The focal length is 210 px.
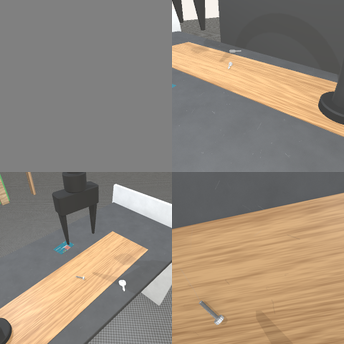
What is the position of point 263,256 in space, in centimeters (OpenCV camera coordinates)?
(0.6, -0.2, 23.2)

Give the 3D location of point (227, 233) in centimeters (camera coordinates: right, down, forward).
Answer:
(-3.2, -2.6, 22.6)

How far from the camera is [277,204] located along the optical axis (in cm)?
21.7

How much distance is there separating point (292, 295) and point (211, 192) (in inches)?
5.64

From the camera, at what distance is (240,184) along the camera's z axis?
0.212 metres

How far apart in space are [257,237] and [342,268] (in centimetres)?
10.0

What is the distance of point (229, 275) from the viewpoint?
24.1 centimetres

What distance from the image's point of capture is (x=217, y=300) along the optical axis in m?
0.251

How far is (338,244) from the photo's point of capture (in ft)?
0.738

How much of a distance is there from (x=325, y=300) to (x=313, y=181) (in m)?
0.133

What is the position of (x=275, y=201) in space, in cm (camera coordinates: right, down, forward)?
(1.8, -5.8, 21.6)

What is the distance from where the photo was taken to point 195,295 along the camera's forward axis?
25.0cm

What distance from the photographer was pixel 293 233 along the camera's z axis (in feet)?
0.733

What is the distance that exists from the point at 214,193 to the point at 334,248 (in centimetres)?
13.8

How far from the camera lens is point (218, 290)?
247mm

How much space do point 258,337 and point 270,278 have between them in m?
0.081

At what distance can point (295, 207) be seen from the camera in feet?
0.706
